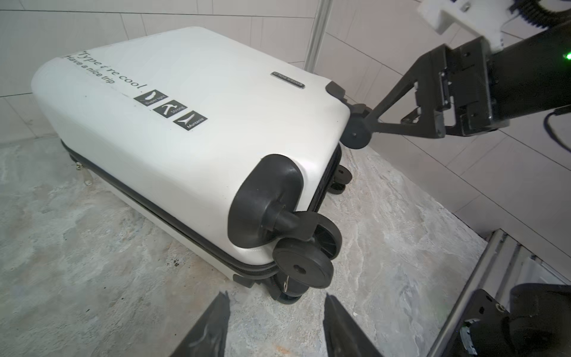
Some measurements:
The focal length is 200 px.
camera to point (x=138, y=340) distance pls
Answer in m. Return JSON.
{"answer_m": 0.260}
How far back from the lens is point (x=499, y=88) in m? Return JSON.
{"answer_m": 0.182}
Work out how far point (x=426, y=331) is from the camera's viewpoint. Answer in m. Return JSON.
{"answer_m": 0.332}
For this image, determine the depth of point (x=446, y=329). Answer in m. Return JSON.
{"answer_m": 0.335}
